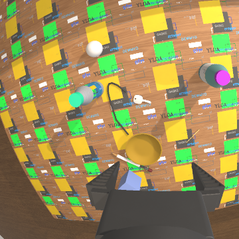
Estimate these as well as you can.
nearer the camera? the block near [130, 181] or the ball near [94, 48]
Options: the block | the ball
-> the ball
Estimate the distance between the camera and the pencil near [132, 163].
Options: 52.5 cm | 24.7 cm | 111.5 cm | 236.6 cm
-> 52.5 cm
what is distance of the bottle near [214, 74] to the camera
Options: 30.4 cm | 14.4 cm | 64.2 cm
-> 30.4 cm
